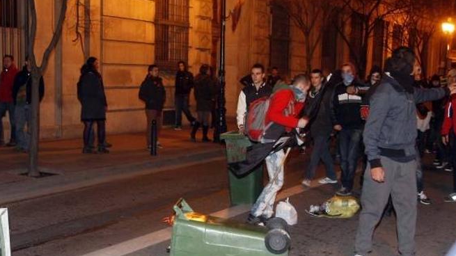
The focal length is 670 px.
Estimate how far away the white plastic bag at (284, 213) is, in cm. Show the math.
Edge pixels: (287, 197), (288, 225)
Real size ≈ 31.9 cm
Size in pixels = √((288 − 287)² + (225 − 197)²) = 28 px
Distance from the camera = focal length × real size ÷ size in pixels = 670 × 31.9 ÷ 28 = 763.3 cm
